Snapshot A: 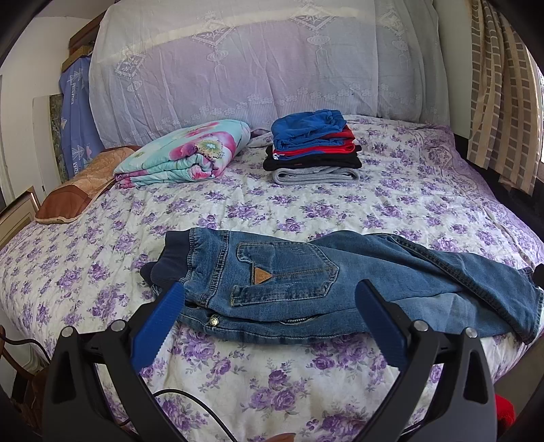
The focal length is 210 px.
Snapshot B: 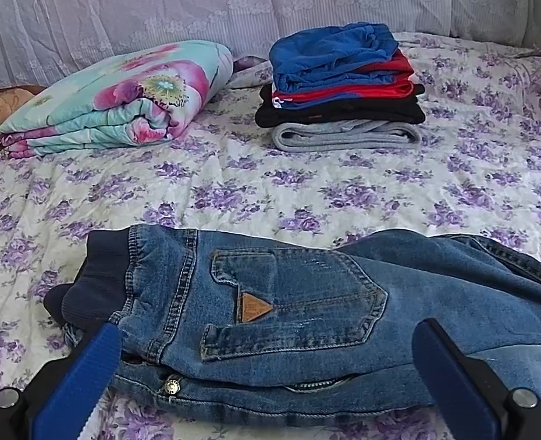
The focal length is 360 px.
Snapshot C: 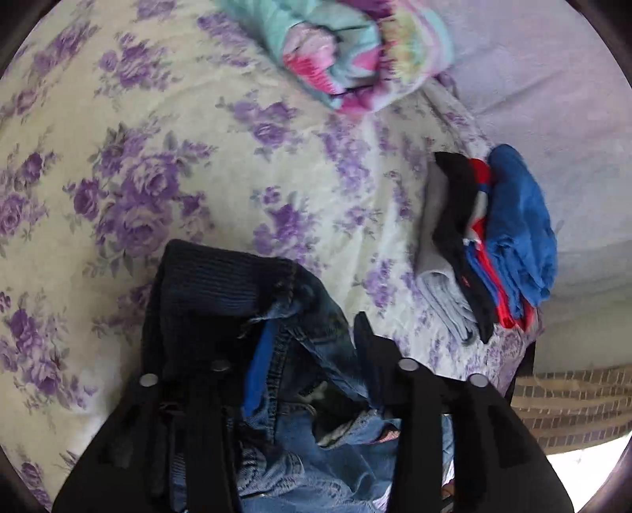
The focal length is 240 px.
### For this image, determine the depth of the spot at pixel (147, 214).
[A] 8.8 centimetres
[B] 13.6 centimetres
[A]

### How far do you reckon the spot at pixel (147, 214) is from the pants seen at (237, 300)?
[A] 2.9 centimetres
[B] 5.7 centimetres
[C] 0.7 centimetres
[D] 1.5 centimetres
[B]

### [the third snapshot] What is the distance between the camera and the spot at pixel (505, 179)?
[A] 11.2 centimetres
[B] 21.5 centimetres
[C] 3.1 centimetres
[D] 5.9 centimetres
[B]

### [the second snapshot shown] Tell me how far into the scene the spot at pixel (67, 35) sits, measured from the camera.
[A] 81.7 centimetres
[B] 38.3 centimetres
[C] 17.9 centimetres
[A]

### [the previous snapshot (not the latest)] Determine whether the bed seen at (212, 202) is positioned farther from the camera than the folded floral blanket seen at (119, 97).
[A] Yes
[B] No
[B]

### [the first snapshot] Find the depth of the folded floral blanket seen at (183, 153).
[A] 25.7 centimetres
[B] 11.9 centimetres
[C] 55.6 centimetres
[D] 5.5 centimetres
[C]

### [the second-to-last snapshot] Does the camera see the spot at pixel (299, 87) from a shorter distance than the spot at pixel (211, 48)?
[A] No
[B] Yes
[B]

